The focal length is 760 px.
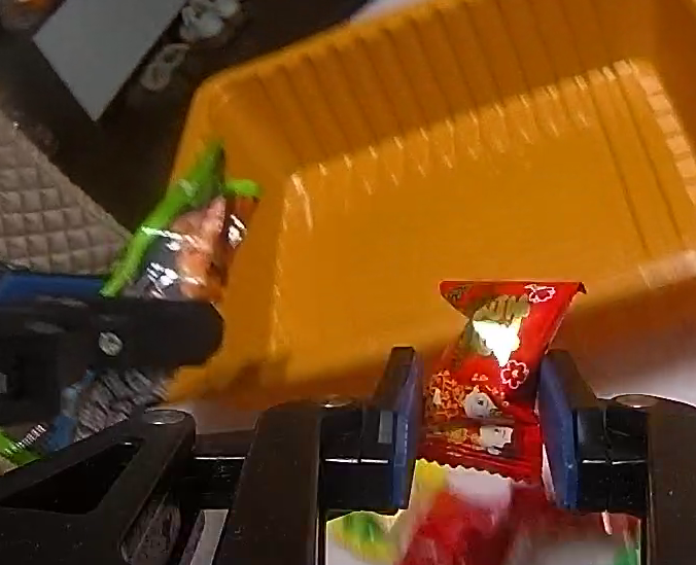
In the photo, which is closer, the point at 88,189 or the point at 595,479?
the point at 595,479

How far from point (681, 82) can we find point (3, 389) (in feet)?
1.057

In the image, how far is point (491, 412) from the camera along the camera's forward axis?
139 millimetres

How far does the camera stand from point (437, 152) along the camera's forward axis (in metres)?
0.404

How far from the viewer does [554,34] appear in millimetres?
375

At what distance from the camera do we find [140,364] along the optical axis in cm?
17.9

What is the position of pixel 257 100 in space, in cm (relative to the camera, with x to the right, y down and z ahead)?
(-5.2, -10.0, 42.1)

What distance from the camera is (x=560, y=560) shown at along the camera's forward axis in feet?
0.825

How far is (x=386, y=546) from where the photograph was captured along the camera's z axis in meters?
0.278

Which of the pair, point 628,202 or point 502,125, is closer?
point 628,202

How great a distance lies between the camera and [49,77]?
205.7 cm

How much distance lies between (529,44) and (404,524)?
0.248 metres

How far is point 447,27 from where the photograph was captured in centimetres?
38.1

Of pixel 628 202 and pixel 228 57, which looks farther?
pixel 228 57

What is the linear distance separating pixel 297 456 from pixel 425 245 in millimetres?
286

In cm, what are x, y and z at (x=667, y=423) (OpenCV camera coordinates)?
(3.8, 1.8, 8.8)

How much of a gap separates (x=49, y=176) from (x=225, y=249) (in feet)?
2.749

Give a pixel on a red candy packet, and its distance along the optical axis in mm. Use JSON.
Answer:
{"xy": [493, 357], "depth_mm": 141}
